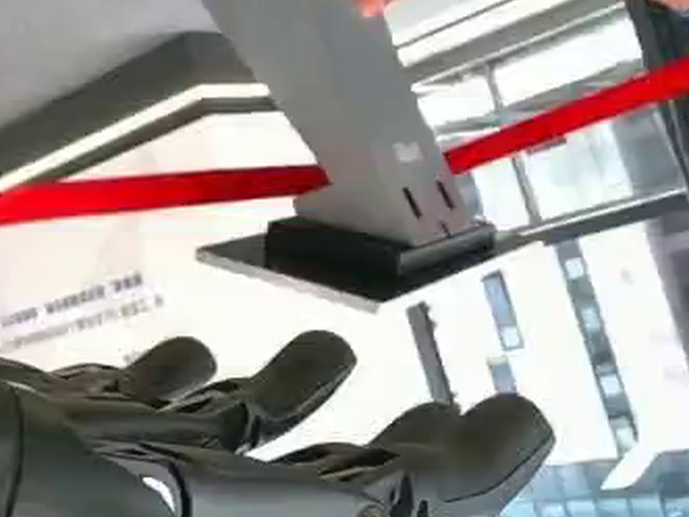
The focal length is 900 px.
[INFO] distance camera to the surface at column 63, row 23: 273cm
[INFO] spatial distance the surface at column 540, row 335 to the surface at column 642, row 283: 48cm
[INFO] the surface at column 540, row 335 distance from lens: 390cm
